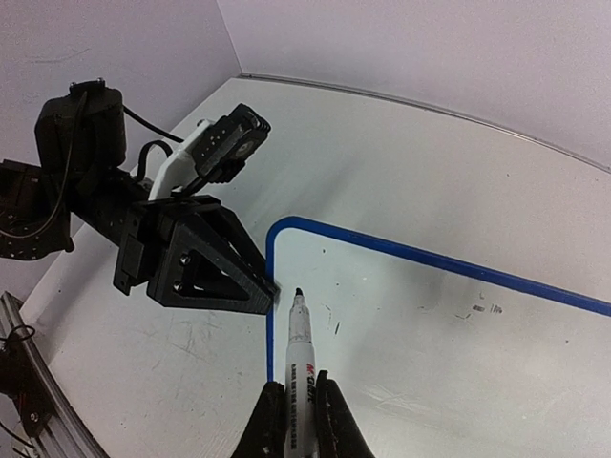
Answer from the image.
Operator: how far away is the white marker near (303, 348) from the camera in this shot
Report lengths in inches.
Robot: The camera is 4.1 in from the white marker near (303, 348).
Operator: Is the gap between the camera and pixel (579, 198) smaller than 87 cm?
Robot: yes
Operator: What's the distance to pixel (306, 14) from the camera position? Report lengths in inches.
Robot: I'd say 21.5 in.
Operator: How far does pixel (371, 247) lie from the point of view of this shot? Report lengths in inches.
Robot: I'd say 6.7 in.
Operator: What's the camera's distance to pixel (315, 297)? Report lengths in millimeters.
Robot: Looks like 200 mm.
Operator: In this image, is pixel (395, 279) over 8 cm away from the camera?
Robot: yes
